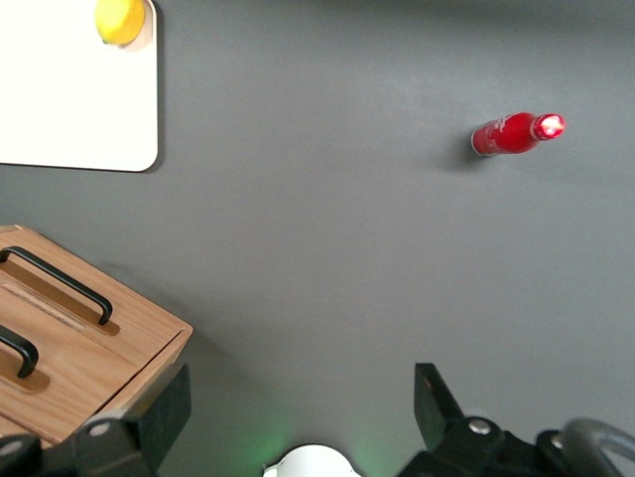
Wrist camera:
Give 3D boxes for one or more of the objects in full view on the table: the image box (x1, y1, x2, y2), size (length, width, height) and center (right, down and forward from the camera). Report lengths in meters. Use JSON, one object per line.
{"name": "red bottle", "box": [471, 112, 566, 156], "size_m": [0.047, 0.045, 0.176], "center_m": [0.254, -0.137, 0.506]}

